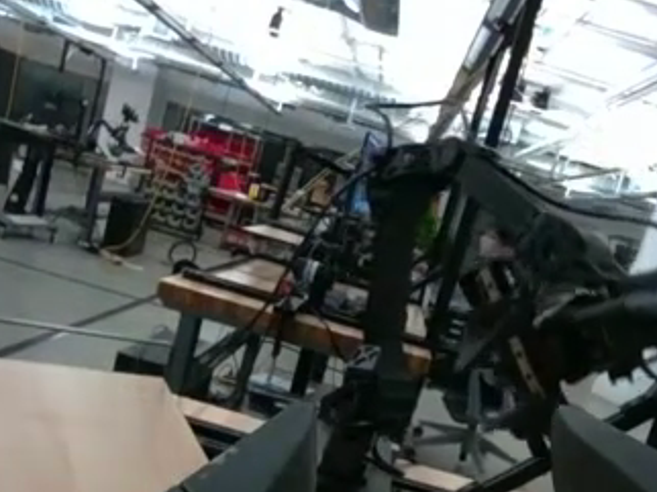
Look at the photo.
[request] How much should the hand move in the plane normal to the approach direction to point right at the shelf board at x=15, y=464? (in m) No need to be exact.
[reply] left 0.23 metres / down 0.15 metres
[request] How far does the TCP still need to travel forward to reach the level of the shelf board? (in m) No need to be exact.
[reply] 0.24 metres
